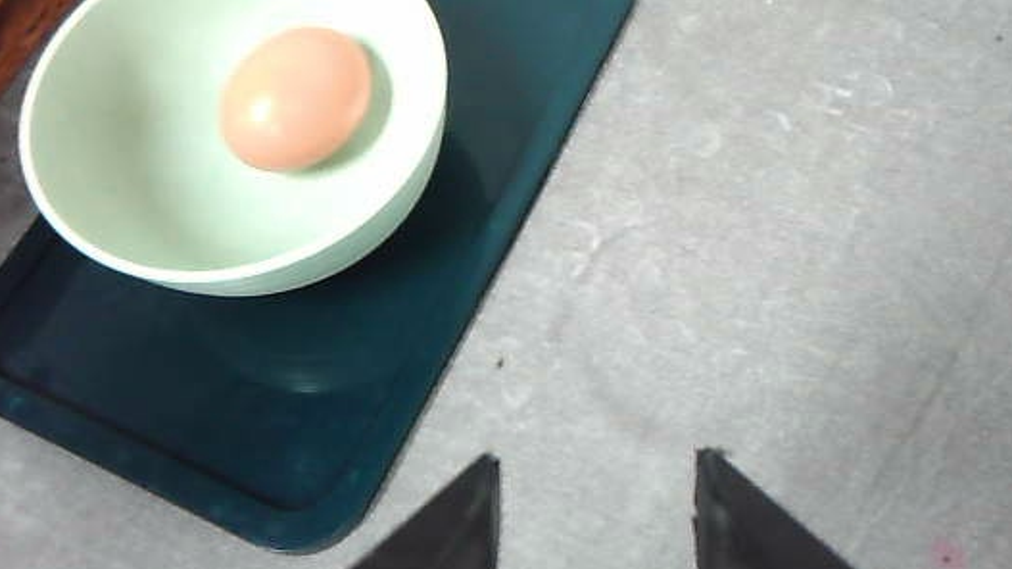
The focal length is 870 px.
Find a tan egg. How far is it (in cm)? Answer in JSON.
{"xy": [296, 97], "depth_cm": 30.2}
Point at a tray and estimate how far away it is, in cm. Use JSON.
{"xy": [521, 45], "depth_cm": 35.3}
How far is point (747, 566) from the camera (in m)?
0.092
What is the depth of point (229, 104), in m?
0.314
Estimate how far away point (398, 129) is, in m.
0.319
